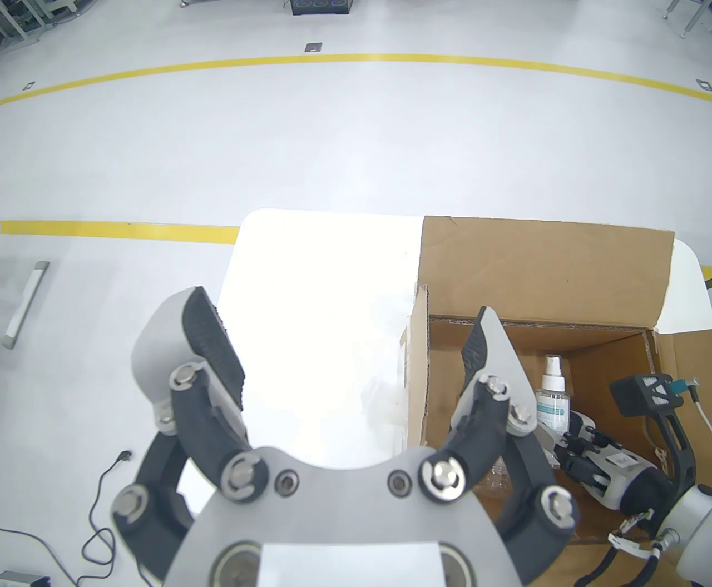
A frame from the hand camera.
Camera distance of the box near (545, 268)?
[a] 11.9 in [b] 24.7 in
a
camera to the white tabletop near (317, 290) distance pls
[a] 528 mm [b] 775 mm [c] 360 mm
a
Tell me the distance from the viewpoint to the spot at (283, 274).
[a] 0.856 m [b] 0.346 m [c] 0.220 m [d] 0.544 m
d
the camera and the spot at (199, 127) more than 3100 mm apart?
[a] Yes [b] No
b
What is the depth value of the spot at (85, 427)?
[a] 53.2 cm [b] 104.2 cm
b
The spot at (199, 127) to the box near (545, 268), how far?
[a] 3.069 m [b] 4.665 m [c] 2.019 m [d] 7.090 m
c
